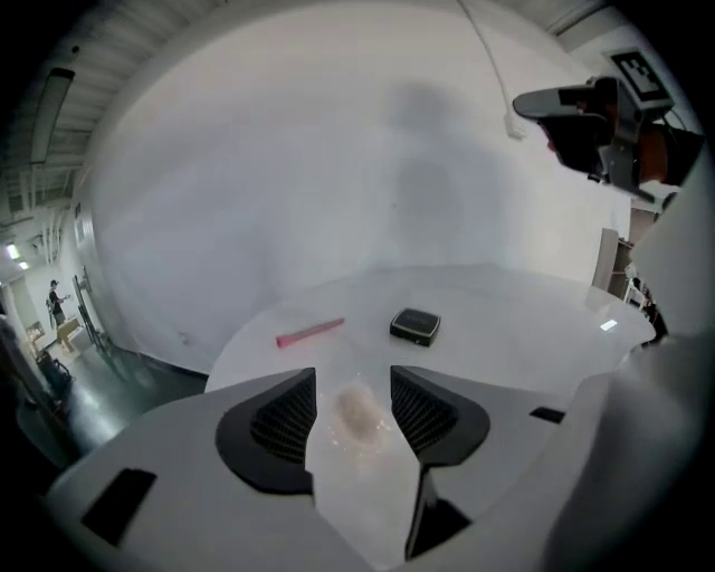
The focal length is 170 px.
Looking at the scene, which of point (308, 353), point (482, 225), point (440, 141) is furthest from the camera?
point (482, 225)

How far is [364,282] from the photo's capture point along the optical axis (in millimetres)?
498

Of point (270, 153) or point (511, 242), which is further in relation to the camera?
point (511, 242)

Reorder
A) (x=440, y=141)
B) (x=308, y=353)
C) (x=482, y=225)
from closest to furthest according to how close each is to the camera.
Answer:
1. (x=308, y=353)
2. (x=440, y=141)
3. (x=482, y=225)

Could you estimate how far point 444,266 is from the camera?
0.572 meters

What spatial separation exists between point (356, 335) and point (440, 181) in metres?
0.562

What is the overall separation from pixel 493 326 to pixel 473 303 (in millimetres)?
86

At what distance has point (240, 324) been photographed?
2.393ft

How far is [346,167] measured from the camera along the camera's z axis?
0.482 metres

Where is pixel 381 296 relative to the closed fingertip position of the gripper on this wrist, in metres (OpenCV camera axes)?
(0.054, -0.026, 0.292)

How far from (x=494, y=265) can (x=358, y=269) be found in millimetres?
555

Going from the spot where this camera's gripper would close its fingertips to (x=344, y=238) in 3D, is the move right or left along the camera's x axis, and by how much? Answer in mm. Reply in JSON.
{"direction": "left", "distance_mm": 46}

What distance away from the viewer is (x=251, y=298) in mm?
673

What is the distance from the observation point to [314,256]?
0.595 m

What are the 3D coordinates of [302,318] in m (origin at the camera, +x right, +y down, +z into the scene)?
(-0.111, 0.070, 0.340)

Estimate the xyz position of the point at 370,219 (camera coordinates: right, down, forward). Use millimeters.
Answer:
(50, -222, 544)

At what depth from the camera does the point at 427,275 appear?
1.655 ft

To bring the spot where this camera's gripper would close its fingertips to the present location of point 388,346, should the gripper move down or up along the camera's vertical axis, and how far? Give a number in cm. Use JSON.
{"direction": "down", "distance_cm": 4.3}

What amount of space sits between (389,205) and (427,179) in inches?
6.28

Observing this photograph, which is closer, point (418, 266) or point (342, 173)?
point (342, 173)

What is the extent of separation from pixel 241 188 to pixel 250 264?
0.296 meters

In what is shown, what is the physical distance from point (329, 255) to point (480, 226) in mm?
579

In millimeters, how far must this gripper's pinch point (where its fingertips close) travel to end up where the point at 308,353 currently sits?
173

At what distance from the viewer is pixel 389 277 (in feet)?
1.700

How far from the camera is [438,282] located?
0.448 meters

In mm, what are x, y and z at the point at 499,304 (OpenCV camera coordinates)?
(337, 45, 323)

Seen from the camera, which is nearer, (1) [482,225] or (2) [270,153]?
(2) [270,153]
